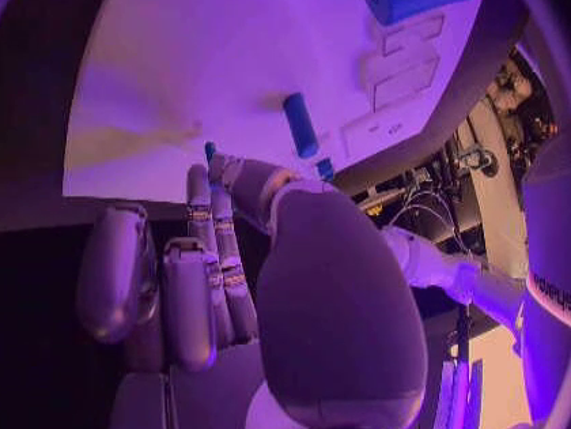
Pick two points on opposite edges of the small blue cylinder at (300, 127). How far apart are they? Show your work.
Real span ≈ 4.4 cm
Endpoints: (290, 96), (310, 155)
Span in the image = √((310 − 290)² + (155 − 96)²) = 62 px
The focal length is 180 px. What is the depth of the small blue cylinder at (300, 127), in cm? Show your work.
Depth = focal length × real span / span in the image = 180 × 4.4 / 62 = 12.8 cm
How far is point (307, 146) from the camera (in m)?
0.119
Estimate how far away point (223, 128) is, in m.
0.148
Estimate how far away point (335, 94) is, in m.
0.143
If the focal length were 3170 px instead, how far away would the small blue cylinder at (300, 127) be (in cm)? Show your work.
Depth = focal length × real span / span in the image = 3170 × 4.4 / 62 = 225.0 cm
